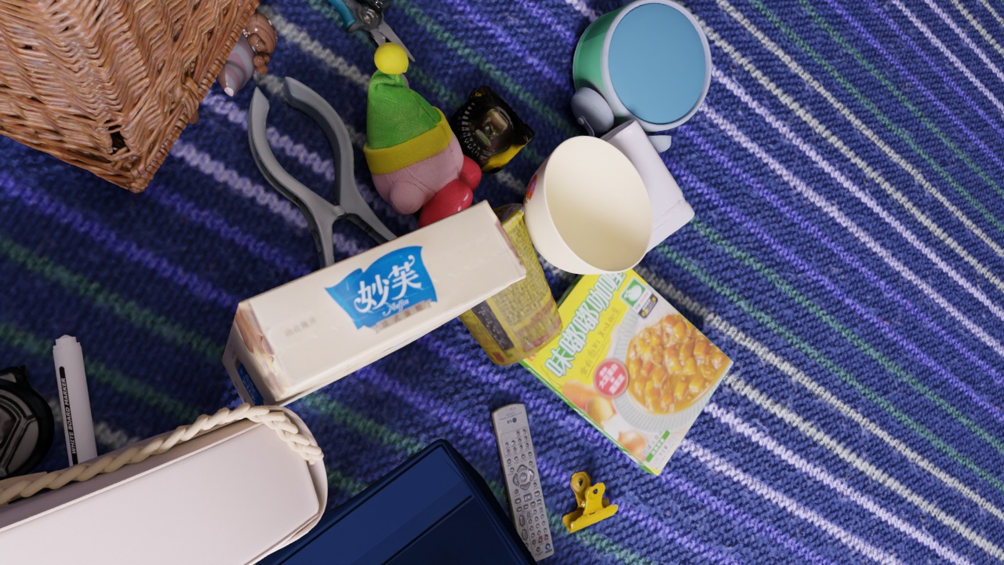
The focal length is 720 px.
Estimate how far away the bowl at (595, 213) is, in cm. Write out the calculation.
Edges: (588, 136), (588, 274)
Actual size ≈ 11.9 cm
Size in the image = 274 - 136 = 138 px
Depth = focal length · actual size / size in the image = 720 · 11.9 / 138 = 62.1 cm
